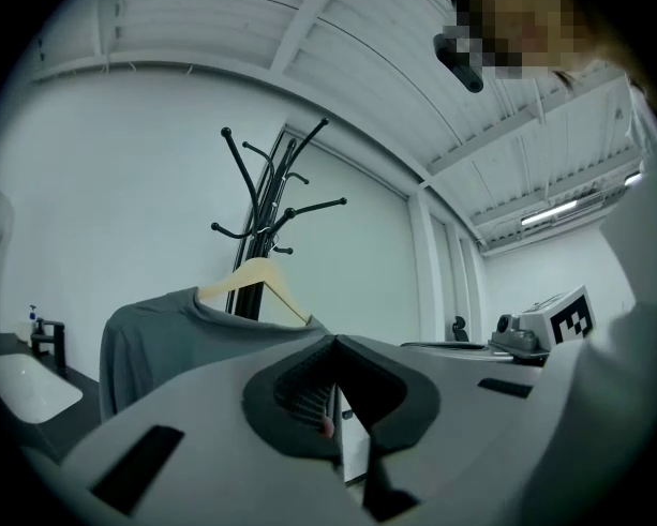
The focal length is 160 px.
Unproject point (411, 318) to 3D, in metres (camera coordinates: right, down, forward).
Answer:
(0.775, 0.532, 1.385)

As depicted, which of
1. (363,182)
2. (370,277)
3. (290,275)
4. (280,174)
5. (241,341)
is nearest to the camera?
(241,341)

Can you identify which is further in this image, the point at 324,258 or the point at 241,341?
the point at 324,258

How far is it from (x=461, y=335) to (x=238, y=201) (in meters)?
2.56

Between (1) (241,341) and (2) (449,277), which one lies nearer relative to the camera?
(1) (241,341)

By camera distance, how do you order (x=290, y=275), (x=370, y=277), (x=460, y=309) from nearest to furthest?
(x=290, y=275)
(x=370, y=277)
(x=460, y=309)

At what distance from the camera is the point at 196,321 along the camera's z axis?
19.2 centimetres

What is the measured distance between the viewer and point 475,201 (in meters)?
2.10

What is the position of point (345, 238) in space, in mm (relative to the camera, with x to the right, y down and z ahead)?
(127, -183, 1182)

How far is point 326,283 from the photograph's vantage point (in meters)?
1.01

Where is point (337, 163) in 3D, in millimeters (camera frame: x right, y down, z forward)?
(76, -926, 1351)

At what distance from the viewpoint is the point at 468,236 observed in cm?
271.9

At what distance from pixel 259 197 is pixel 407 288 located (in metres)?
1.45

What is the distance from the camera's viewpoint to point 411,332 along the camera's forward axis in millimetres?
1342

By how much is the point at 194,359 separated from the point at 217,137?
110.6cm

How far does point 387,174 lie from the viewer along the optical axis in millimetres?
1580

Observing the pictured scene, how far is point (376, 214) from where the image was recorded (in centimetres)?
145.6

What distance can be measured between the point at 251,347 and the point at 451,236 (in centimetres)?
298.8

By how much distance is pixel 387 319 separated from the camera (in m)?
1.22

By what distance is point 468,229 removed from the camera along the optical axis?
2.70m

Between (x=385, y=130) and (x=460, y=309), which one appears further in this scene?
(x=460, y=309)

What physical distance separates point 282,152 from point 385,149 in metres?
1.12

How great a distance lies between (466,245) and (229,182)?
3.74m
